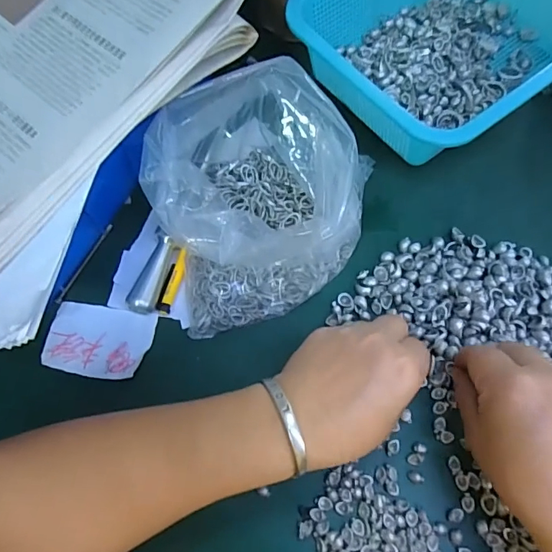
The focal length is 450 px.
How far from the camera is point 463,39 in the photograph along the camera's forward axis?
17.26 inches

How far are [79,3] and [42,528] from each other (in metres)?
0.318

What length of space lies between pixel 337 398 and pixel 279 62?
0.214 m

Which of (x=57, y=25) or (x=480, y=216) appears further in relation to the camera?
(x=480, y=216)

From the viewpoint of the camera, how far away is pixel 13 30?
1.011ft

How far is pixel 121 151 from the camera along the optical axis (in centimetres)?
35.5

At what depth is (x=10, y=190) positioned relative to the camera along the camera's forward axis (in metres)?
0.268

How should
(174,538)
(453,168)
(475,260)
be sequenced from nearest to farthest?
(174,538)
(475,260)
(453,168)

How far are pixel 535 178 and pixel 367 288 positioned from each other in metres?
0.188

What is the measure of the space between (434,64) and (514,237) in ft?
0.597

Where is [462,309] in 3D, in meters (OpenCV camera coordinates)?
(0.137, 0.025, 0.333)

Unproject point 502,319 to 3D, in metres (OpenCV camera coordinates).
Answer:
(0.165, 0.032, 0.331)

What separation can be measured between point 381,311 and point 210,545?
19.8 cm

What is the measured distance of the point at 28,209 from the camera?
0.265m

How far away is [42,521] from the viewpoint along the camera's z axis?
213 mm

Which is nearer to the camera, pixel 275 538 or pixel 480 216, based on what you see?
pixel 275 538

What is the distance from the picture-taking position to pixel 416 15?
1.470 ft

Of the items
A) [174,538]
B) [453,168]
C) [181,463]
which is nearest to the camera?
[181,463]

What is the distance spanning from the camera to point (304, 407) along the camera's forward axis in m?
0.245

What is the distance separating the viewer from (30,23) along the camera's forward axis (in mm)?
309

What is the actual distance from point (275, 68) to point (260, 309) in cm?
16.7

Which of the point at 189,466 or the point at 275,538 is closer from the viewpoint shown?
the point at 189,466

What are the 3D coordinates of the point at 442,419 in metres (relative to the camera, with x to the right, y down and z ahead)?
(0.116, 0.099, 0.315)
